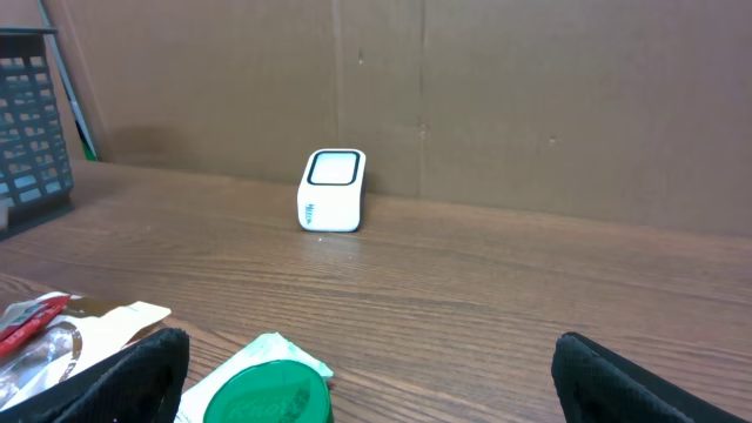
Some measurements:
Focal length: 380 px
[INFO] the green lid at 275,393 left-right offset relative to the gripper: left 2.1 inches
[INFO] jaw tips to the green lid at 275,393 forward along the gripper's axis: 3.0 inches
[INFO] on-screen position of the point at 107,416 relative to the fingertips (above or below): below
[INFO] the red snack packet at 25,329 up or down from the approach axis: down
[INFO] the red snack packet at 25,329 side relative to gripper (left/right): left
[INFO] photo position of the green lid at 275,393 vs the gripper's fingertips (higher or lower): lower
